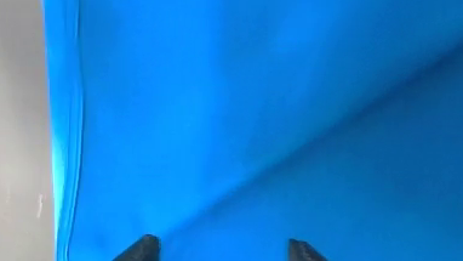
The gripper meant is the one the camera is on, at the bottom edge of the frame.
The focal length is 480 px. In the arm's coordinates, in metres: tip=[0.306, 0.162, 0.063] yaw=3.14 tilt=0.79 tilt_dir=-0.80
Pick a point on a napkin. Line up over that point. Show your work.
Napkin: pixel (326, 84)
Where the gripper would land: (294, 205)
Gap right in the image ≈ 0.011 m
Gap up in the image ≈ 0.047 m
Image right, in the arm's axes = (cos(yaw), sin(yaw)) = (cos(3.14), sin(3.14)) = (-1.000, 0.002)
Image up, in the arm's axes = (-sin(yaw), cos(yaw)) = (-0.002, -1.000)
Move = gap right × image right + gap up × image up = 0.011 × (-1.000, 0.002) + 0.047 × (-0.002, -1.000) = (-0.011, -0.047) m
Target = tip + move = (0.306, 0.162) + (-0.011, -0.047) = (0.295, 0.115) m
Length of the move = √((-0.011)² + (-0.047)²) = 0.048 m
Lined up before the move (within 0.02 m)? 0.048 ≥ 0.02, so no
